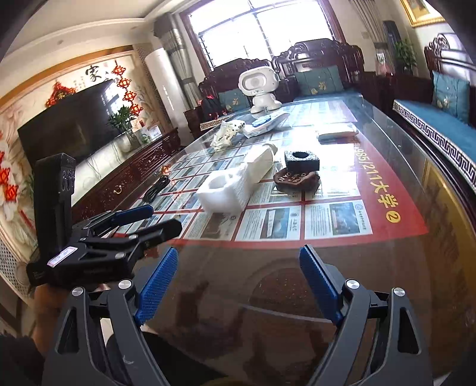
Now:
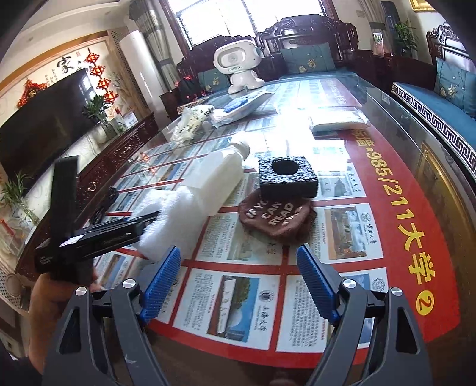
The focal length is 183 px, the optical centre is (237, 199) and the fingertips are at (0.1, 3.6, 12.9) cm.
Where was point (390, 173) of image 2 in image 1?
[376, 172]
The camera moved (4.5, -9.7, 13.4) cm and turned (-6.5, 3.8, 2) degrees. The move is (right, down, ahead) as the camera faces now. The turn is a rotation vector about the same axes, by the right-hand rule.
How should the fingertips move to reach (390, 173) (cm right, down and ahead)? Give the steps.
In image 1: (376, 172)
Lens distortion: too large to triangulate
Estimated depth: about 18.9 cm
Right of the camera: about 21.7 cm
Down from the camera: about -3.6 cm
From the fingertips = (right, down, depth) - fingertips = (21.7, -3.6, 18.9) - (0.1, 3.6, 12.9) = (21.6, -7.2, 6.0) cm
Would closing now pinch that exact spot? no
